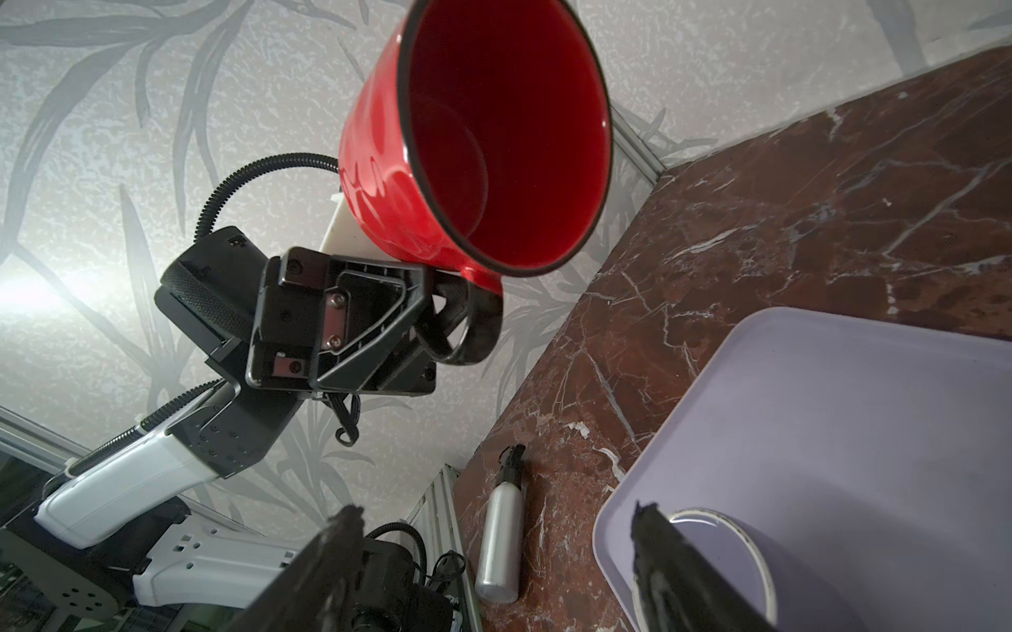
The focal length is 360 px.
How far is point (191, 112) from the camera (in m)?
0.57
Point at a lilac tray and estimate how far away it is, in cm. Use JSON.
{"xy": [848, 437], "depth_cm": 23.5}
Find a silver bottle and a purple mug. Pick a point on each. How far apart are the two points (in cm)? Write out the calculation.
Silver bottle: at (498, 541), depth ~ 40.7 cm
Purple mug: at (760, 569), depth ~ 16.4 cm
Offset in the image plane ~ 17.5 cm
Depth offset = 40.7 - 16.4 = 24.3 cm
Distance = sqrt(offset in the image plane**2 + depth offset**2) = sqrt(17.5**2 + 24.3**2) = 29.9 cm
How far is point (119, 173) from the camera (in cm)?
55.5
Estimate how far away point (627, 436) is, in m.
0.39
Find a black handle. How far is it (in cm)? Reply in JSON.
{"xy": [479, 328], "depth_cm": 12.6}
